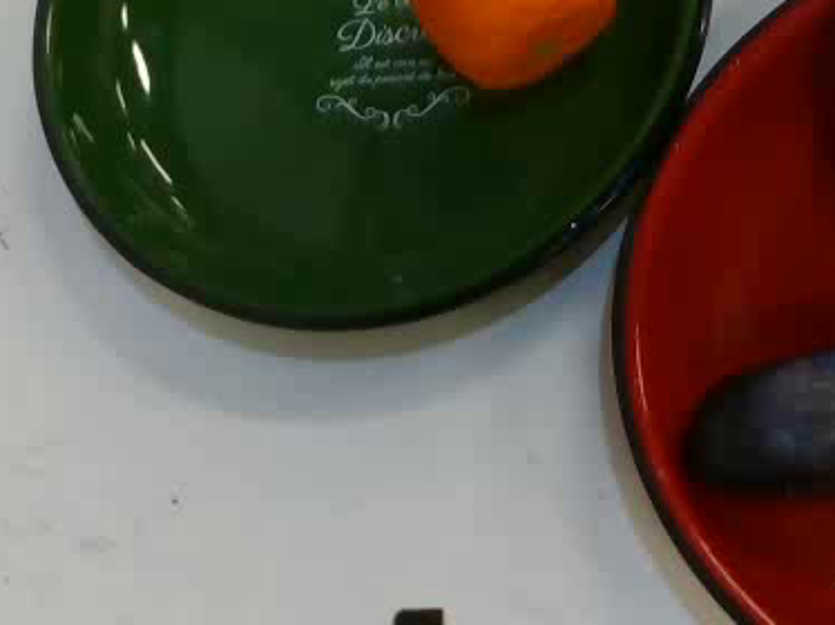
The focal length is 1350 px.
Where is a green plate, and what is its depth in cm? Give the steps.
Pixel: (260, 130)
Edge pixels: (39, 101), (682, 101)
Apparent size = 682 - 39 = 643 px
Real size ≈ 21.5 cm
Distance = focal length * real size / apparent size = 1350 * 21.5 / 643 = 45.1 cm
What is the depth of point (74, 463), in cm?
45.0
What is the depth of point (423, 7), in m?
0.42
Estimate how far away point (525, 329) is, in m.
0.43
